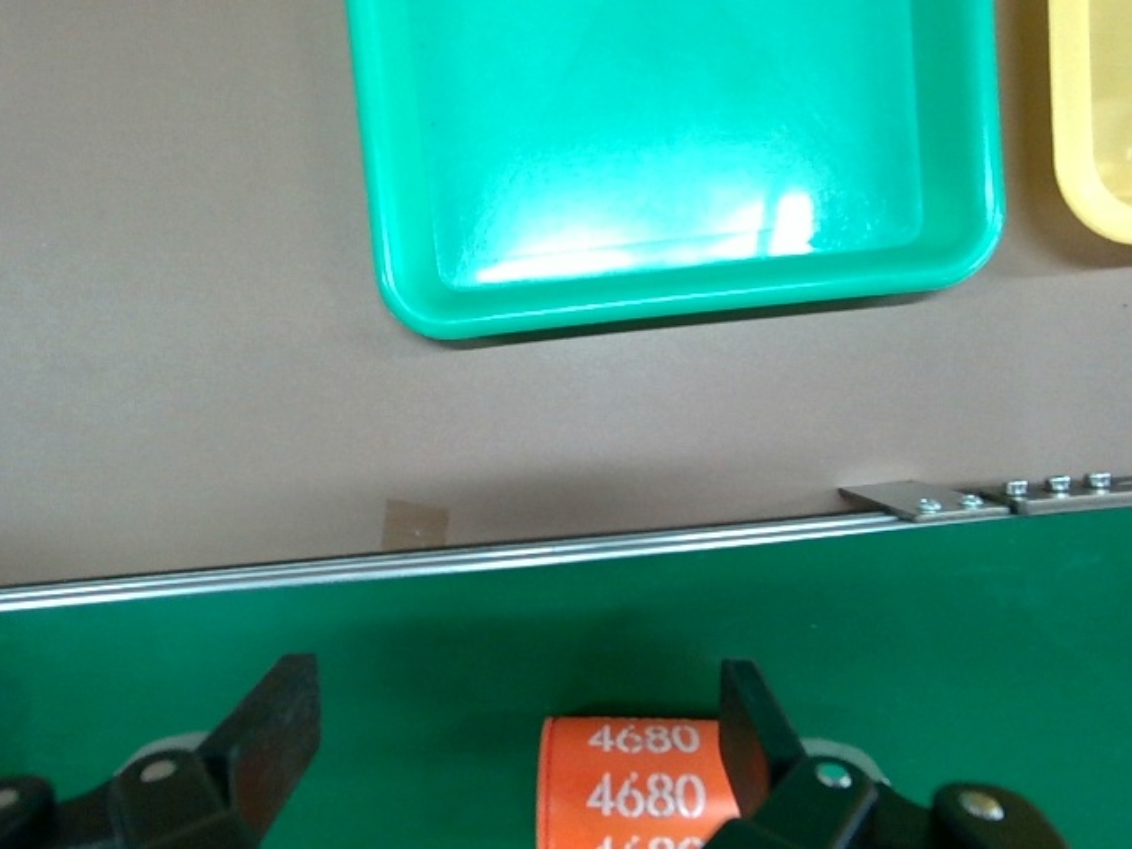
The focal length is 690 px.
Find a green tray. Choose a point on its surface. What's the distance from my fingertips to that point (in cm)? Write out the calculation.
Where the fingertips would meet: at (525, 676), depth ≈ 16.4 cm
Green tray: at (584, 160), depth ≈ 29.7 cm
Forward = object depth − fingertip depth = 29.7 − 16.4 = 13.3 cm
Right of the fingertips ≈ 1.7 cm
Down from the fingertips ≈ -17.6 cm
Distance = √(forward² + right² + down²) = √(13.3² + 1.7² + (-17.6)²) = 22.1 cm
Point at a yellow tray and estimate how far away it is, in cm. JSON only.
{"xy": [1090, 30], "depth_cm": 28.4}
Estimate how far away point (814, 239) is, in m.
0.294
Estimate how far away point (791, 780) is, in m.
0.103
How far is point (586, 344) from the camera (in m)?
0.302
